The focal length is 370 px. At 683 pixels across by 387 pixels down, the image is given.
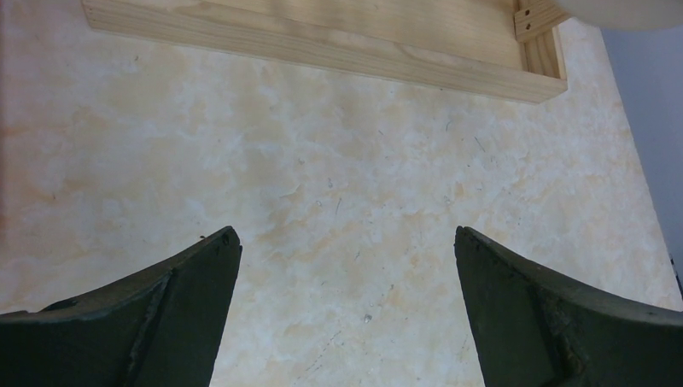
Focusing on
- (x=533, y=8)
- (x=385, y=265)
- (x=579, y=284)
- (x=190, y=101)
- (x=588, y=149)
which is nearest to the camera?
(x=579, y=284)

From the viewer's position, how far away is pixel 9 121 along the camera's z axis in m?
0.29

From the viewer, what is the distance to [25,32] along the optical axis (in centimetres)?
30.3

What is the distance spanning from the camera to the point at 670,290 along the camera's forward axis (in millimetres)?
609

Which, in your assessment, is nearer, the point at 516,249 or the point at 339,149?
the point at 339,149

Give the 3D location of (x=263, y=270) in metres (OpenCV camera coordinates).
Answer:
(-0.074, 0.072, 0.350)

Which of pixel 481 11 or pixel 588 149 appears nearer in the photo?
pixel 481 11

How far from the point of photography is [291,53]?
14.82 inches

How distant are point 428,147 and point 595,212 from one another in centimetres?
32.3

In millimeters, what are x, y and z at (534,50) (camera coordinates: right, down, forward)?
(289, -213, 539)

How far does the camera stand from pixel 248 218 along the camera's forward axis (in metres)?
0.35

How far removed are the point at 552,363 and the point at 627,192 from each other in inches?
27.21

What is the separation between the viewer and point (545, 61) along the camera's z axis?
1.719 feet

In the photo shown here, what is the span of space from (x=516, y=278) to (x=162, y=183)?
310 mm

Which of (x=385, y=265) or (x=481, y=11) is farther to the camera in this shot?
(x=481, y=11)

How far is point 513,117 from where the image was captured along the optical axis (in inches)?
20.73

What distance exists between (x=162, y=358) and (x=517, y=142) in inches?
21.09

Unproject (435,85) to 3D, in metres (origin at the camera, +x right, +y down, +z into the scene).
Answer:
(0.120, -0.138, 0.465)

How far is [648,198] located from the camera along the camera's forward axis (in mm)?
632

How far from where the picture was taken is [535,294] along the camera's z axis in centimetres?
8.4

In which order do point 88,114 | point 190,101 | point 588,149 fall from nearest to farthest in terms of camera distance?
1. point 88,114
2. point 190,101
3. point 588,149

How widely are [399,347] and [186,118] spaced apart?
0.32m

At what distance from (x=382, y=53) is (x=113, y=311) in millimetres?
369
